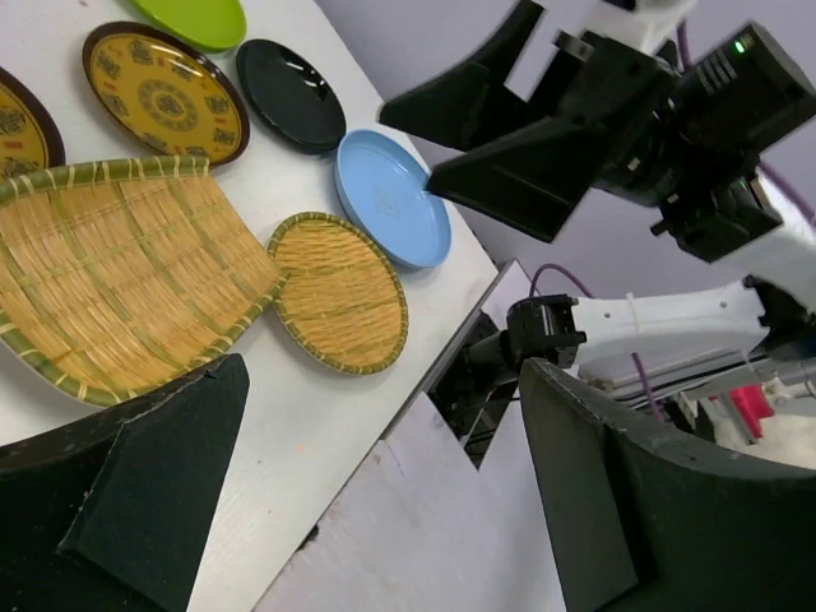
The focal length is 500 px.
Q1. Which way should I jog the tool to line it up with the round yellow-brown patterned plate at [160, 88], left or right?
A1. left

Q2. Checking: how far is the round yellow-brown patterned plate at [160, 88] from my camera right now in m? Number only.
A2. 0.463

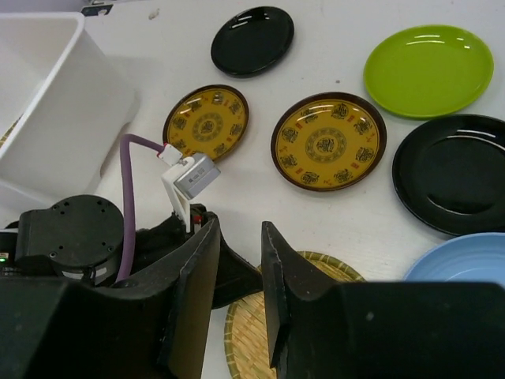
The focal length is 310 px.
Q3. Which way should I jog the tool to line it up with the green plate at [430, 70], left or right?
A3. right

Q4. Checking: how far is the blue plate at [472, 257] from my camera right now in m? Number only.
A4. 0.311

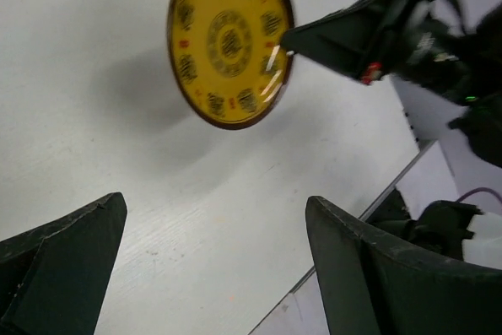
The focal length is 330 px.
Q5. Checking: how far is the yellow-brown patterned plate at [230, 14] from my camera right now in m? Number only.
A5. 0.286

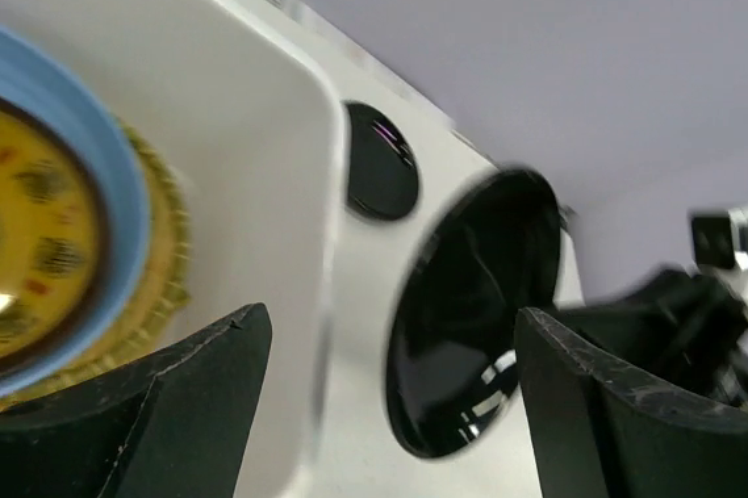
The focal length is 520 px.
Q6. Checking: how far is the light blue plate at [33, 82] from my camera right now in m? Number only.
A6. 0.277

